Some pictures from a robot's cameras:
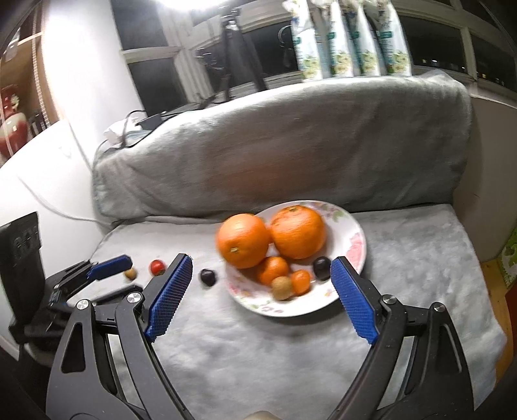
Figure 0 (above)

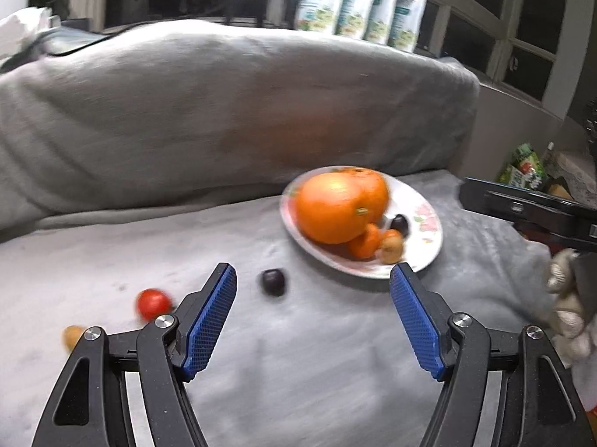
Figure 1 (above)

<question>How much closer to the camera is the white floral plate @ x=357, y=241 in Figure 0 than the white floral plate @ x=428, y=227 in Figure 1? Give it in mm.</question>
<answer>79 millimeters.</answer>
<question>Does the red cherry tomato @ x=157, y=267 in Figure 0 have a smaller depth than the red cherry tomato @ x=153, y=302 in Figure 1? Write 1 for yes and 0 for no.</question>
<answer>0</answer>
